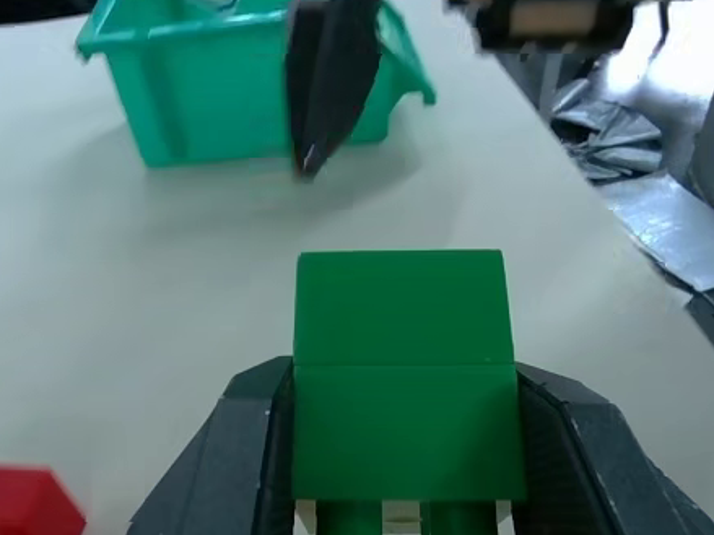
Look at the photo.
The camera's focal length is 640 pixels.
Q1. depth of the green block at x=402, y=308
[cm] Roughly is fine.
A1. 9

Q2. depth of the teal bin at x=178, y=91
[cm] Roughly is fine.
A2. 34

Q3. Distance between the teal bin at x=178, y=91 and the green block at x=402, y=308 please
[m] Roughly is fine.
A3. 0.29

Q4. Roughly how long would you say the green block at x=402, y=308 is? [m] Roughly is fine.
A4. 0.03

